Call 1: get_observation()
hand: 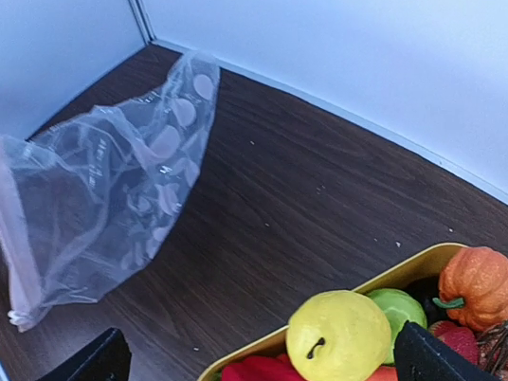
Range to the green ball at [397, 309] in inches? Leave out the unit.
10
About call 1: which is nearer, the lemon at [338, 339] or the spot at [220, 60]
lemon at [338, 339]
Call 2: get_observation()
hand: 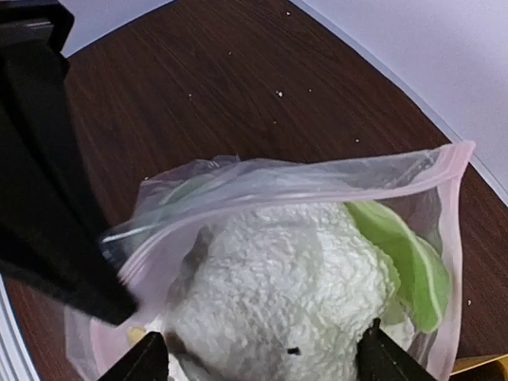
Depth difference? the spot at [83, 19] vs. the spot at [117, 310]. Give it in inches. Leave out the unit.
18
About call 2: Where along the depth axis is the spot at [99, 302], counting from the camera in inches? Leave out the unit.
3
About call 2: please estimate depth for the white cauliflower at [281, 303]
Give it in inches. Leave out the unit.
4
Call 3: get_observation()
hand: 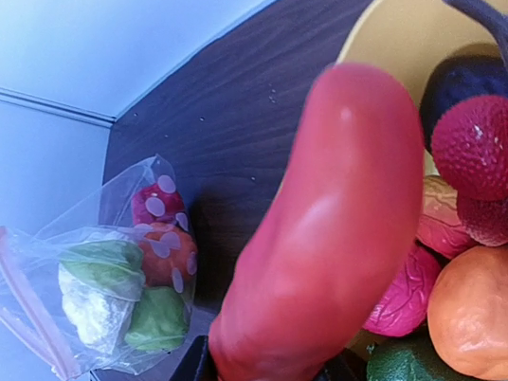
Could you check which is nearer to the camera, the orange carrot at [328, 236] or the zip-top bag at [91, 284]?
orange carrot
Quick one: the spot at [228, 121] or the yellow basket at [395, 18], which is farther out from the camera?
spot at [228, 121]
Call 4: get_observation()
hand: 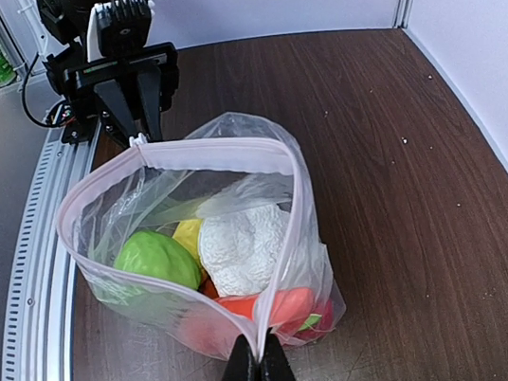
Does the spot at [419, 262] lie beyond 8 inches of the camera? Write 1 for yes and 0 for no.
1
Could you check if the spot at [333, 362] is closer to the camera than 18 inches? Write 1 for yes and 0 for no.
1
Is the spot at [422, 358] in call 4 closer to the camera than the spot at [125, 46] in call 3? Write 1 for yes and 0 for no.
1
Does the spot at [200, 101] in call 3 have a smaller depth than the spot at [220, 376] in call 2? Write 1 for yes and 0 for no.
0
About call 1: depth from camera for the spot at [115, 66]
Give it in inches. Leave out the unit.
29
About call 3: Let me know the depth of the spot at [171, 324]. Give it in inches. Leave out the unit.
11
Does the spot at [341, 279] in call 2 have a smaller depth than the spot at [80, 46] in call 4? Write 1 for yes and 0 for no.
1
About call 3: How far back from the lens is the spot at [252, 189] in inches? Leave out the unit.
14
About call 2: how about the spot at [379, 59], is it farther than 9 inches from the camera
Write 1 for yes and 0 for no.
1
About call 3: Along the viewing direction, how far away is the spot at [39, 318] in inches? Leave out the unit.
7
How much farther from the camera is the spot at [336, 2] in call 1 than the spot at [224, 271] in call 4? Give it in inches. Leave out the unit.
7
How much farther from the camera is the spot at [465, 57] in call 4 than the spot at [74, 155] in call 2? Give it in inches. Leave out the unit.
17
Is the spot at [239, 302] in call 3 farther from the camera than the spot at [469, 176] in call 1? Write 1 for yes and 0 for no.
0
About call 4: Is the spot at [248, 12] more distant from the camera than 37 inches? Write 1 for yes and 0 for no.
0
